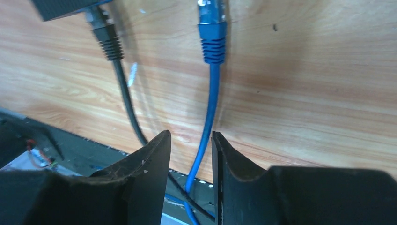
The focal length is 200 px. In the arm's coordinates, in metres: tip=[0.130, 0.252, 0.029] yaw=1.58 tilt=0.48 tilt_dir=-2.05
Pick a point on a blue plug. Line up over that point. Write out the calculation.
Blue plug: at (211, 28)
Spot straight below the gripper: (198, 122)
Gap right in the picture ≈ 0.014 m
Gap up in the picture ≈ 0.077 m
Picture right, in the arm's axes = (cos(yaw), sin(yaw)) = (cos(1.58), sin(1.58)) = (-0.009, 1.000)
Picture up, in the arm's axes = (-sin(yaw), cos(yaw)) = (-1.000, -0.009)
Move = gap right × picture right + gap up × picture up = 0.014 × (-0.009, 1.000) + 0.077 × (-1.000, -0.009) = (-0.077, 0.013) m
Target = tip + move = (0.130, 0.252) + (-0.077, 0.013) = (0.053, 0.265) m
Distance to move = √((-0.077)² + 0.013²) = 0.078 m
Lined up before the move (within 0.02 m)? 0.078 ≥ 0.02, so no
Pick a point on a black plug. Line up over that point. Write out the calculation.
Black plug: at (105, 37)
Spot straight below the gripper: (198, 122)
Gap right in the picture ≈ -0.055 m
Gap up in the picture ≈ 0.066 m
Picture right, in the arm's axes = (cos(yaw), sin(yaw)) = (cos(1.58), sin(1.58)) = (-0.009, 1.000)
Picture up, in the arm's axes = (-sin(yaw), cos(yaw)) = (-1.000, -0.009)
Move = gap right × picture right + gap up × picture up = -0.055 × (-0.009, 1.000) + 0.066 × (-1.000, -0.009) = (-0.066, -0.056) m
Target = tip + move = (0.130, 0.252) + (-0.066, -0.056) = (0.064, 0.196) m
Distance to move = √((-0.066)² + (-0.056)²) = 0.087 m
Lined up before the move (within 0.02 m)? 0.087 ≥ 0.02, so no
